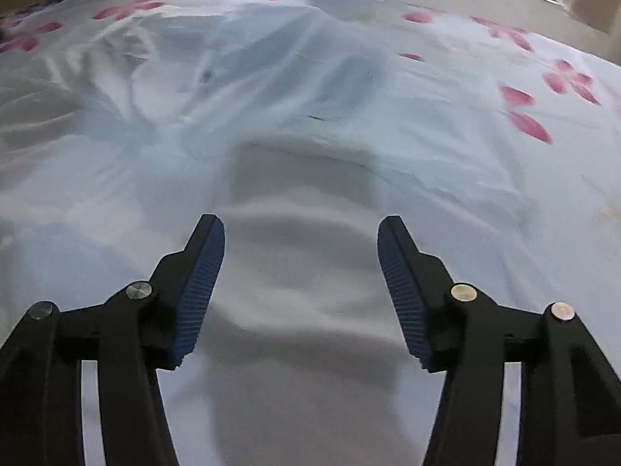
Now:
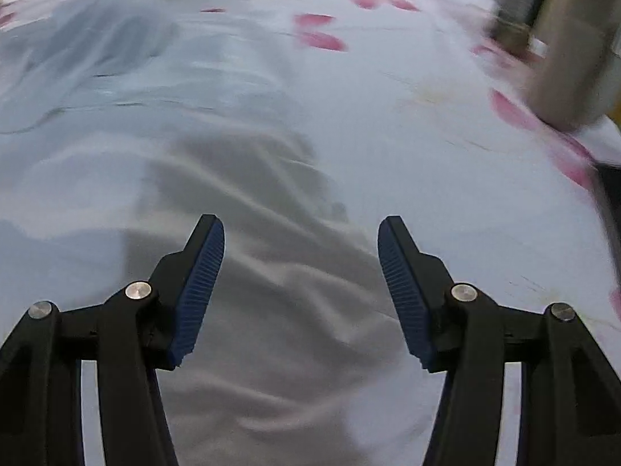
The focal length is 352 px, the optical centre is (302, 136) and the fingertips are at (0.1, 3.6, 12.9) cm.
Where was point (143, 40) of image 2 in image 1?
[369, 88]
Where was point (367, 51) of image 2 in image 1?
[567, 147]
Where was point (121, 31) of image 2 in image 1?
[343, 70]
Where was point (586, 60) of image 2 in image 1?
out of view
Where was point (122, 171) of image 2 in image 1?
[357, 256]
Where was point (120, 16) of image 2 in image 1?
[336, 48]
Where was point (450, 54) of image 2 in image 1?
out of view
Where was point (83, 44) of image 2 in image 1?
[291, 71]
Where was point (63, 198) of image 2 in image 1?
[276, 273]
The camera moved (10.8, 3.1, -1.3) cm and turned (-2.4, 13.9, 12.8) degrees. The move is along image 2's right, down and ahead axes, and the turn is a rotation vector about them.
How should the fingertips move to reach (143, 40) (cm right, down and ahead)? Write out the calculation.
Same point in image 1: (369, 88)
Lens distortion: too large to triangulate
Depth ~ 25.9 cm
Right of the camera ~ -13.0 cm
Down from the camera ~ -7.8 cm
Offset = (right, down, depth) - fingertips = (-13.0, -7.8, 25.9) - (0.1, 3.6, 12.9) = (-13.1, -11.4, 13.0) cm
Would the fingertips close on that exact spot? no
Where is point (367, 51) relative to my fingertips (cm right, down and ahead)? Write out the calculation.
Same point in image 1: (567, 147)
Lens distortion: too large to triangulate
Depth ~ 30.6 cm
Right of the camera ~ 5.8 cm
Down from the camera ~ -7.7 cm
Offset = (right, down, depth) - fingertips = (5.8, -7.7, 30.6) - (0.1, 3.6, 12.9) = (5.7, -11.3, 17.7) cm
Would the fingertips close on that exact spot? no
